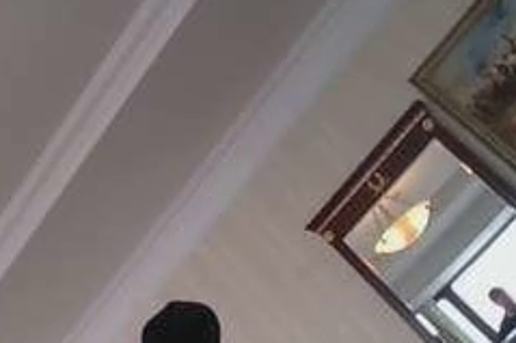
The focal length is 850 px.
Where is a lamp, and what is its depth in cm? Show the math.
Position in the image: (404, 229)
Opposite edges: (376, 254), (431, 208)
Apparent size = √((431 - 376)² + (254 - 208)²) = 72 px
Actual size ≈ 30.1 cm
Distance = focal length × actual size / apparent size = 850 × 30.1 / 72 = 355.3 cm
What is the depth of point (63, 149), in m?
3.414
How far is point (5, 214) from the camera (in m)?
3.548
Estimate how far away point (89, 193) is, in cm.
362.1
